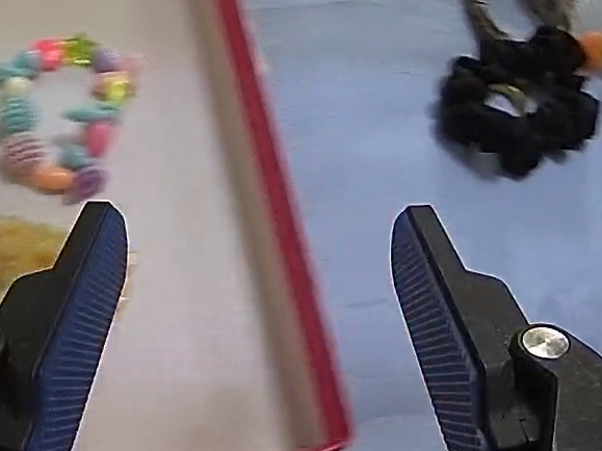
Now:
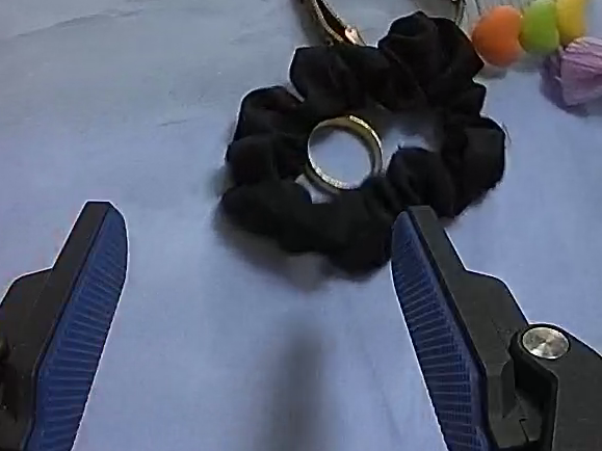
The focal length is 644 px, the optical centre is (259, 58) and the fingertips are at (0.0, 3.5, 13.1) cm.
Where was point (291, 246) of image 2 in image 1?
[480, 150]
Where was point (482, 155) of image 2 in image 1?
[587, 114]
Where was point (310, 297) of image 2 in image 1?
[488, 185]
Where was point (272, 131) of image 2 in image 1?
[472, 78]
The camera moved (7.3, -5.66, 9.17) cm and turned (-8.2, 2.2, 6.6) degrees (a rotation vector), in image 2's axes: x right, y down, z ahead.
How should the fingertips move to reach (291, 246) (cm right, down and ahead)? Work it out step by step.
Same point in image 1: (480, 150)
Lens distortion: small
With the camera's turn undone = (480, 150) rotated by (8.2, -2.2, -6.6) degrees = (455, 33)
Shift in y = 33 - 246 = -213 px
Pixels from centre = 33 - 58 = -25 px
Depth = (focal length * move down - pixels from centre * move ahead) / shift = (644 * (-5.66) - (-25) * 9.17) / (-213) = (-3645.04 - (-229.25)) / (-213) = -3415.79 / (-213) = 16.0 cm
Right of the camera: about 0.8 cm
Down from the camera: about 4.9 cm
From the fingertips = (right, down, depth) - fingertips = (0.8, 4.9, 16.0) - (0.0, 3.5, 13.1) = (0.8, 1.4, 2.9) cm
Between the fingers? no
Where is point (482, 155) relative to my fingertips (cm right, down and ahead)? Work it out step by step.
Same point in image 1: (587, 114)
Lens distortion: large, but it has little effect on this depth
With the camera's turn undone = (587, 114) rotated by (8.2, -2.2, -6.6) degrees = (556, -14)
Shift in y = -14 - 155 = -169 px
Pixels from centre = -14 - 58 = -72 px
Depth = (focal length * move down - pixels from centre * move ahead) / shift = (644 * (-5.66) - (-72) * 9.17) / (-169) = (-3645.04 - (-660.24)) / (-169) = -2984.8 / (-169) = 17.7 cm
Right of the camera: about 6.5 cm
Down from the camera: about 2.8 cm
From the fingertips = (right, down, depth) - fingertips = (6.5, 2.8, 17.7) - (0.0, 3.5, 13.1) = (6.5, -0.7, 4.6) cm
Between the fingers? no
